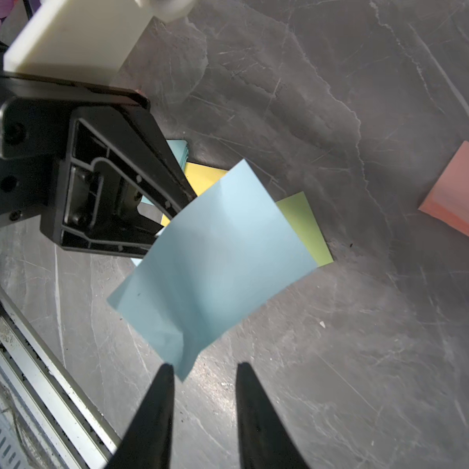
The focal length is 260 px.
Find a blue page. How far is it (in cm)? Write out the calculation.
Pixel: (215, 260)
Edge pixels: (138, 332), (280, 211)
Size in pixels = sqrt((280 - 138)^2 + (332 - 211)^2) = 187 px
Real size ≈ 7.8 cm
Distance from the camera = focal length * real size / size in pixels = 260 * 7.8 / 187 = 10.8 cm
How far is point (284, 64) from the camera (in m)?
0.311
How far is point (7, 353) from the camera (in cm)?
35.4
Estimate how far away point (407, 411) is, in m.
0.231
